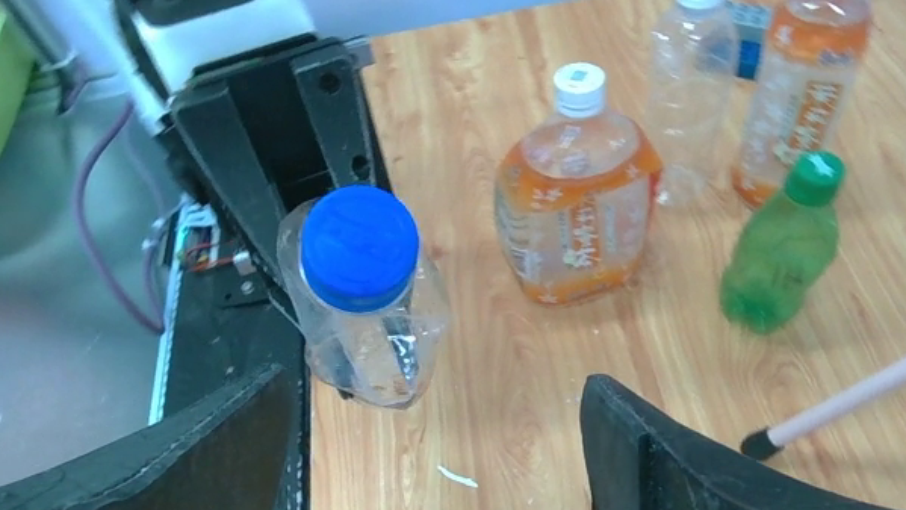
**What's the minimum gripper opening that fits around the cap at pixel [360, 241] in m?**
0.029

